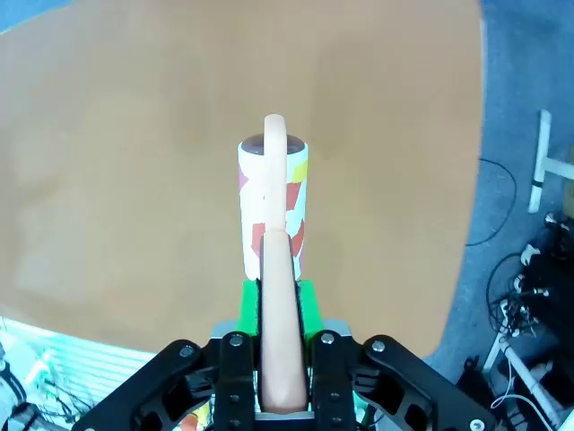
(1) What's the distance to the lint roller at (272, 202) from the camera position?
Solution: Looks like 17.1 cm.
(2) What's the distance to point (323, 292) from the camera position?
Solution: Looks like 44.9 cm.
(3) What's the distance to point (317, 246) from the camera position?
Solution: Looks like 43.0 cm.
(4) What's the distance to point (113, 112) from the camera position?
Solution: Looks like 39.1 cm.
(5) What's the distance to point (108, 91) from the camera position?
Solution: Looks like 38.2 cm.
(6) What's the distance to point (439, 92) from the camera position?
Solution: Looks like 36.1 cm.
